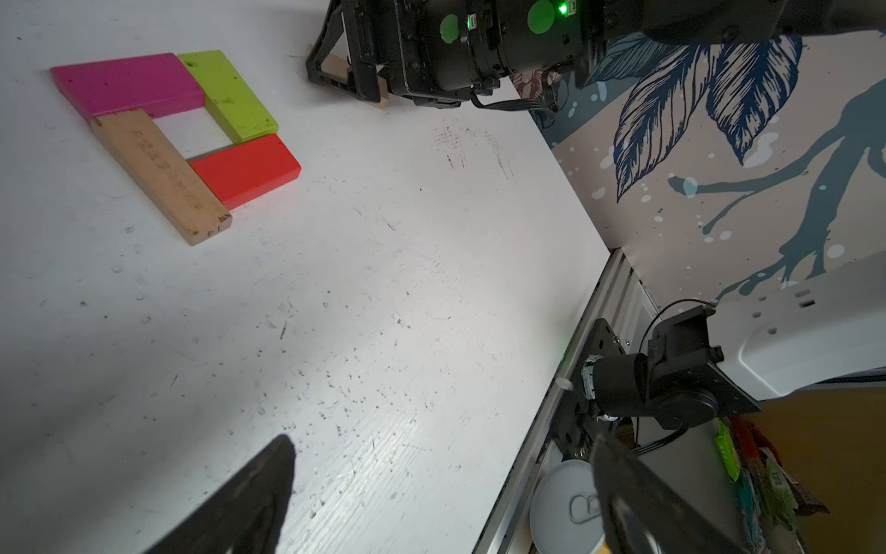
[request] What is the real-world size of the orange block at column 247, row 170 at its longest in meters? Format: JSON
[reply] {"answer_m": 0.058}
